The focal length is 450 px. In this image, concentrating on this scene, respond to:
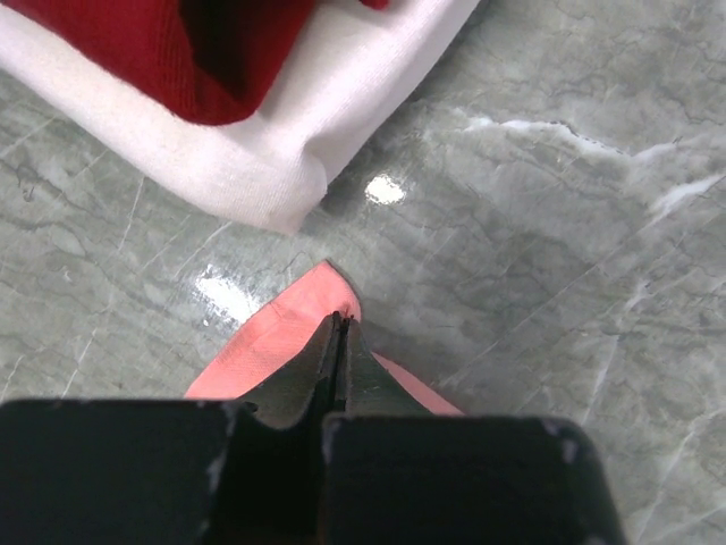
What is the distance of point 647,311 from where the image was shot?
14.1 cm

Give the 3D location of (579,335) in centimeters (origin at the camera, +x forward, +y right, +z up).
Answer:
(14.5, 7.1, -2.0)

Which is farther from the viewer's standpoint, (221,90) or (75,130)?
(75,130)

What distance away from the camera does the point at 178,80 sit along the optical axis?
6.9cm

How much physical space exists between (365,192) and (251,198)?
5.0 centimetres

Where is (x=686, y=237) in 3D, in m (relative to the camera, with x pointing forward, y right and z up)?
(0.137, 0.102, 0.012)

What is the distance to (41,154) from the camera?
0.162 meters

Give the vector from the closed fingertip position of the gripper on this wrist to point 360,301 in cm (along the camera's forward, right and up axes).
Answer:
(0.3, 0.5, 0.9)

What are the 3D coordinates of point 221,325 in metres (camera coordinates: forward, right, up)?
(0.160, -0.050, -0.018)

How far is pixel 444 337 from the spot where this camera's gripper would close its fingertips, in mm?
34

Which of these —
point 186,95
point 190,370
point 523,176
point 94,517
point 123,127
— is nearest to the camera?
point 94,517

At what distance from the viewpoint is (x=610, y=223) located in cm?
13.9

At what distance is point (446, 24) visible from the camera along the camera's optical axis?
0.104 m

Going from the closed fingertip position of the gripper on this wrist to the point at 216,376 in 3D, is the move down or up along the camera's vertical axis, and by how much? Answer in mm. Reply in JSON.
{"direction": "down", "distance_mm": 19}

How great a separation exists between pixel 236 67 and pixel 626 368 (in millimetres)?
144

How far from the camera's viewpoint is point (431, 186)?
0.145 metres

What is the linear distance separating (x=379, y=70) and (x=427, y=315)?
0.268 feet

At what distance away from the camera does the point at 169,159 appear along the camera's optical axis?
0.348 ft

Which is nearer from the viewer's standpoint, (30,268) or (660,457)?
(660,457)

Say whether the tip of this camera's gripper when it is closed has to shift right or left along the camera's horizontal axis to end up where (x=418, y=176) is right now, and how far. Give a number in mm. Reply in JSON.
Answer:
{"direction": "right", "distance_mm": 24}

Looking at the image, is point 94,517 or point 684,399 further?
point 684,399

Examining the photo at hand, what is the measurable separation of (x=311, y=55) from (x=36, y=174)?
0.427 ft

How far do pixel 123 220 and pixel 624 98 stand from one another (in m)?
0.173

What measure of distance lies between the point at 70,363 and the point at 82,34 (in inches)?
5.59

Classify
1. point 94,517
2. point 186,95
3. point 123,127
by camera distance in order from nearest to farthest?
point 94,517, point 186,95, point 123,127

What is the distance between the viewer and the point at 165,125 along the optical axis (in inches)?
4.05

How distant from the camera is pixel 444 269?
14.8cm
